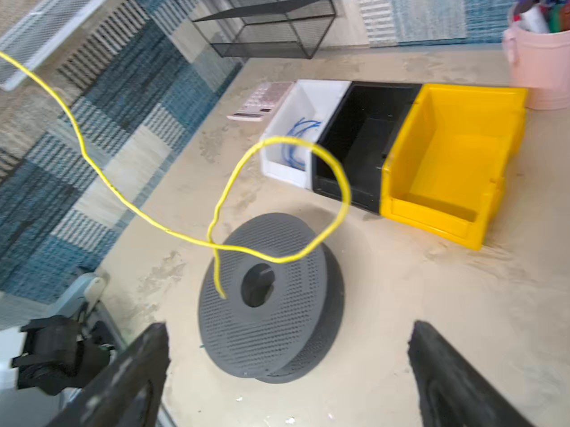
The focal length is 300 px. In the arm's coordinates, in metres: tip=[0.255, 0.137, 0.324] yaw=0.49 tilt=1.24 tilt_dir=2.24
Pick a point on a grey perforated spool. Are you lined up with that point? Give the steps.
Grey perforated spool: pixel (268, 341)
Spot straight below the gripper: (434, 420)
Offset right in the image ≈ -0.153 m
Offset up in the image ≈ 0.072 m
Image right, in the arm's axes = (cos(yaw), sin(yaw)) = (cos(0.49), sin(0.49)) = (0.882, 0.471)
Image up, in the arm's axes = (-sin(yaw), cos(yaw)) = (-0.471, 0.882)
Move = offset right × image right + offset up × image up = -0.153 × (0.882, 0.471) + 0.072 × (-0.471, 0.882) = (-0.169, -0.009) m
Goal = tip + move = (0.255, 0.137) + (-0.169, -0.009) = (0.086, 0.128) m
Distance to move = √((-0.169)² + (-0.009)²) = 0.169 m
Lined up (within 0.02 m)? 0.169 ≥ 0.02, so no
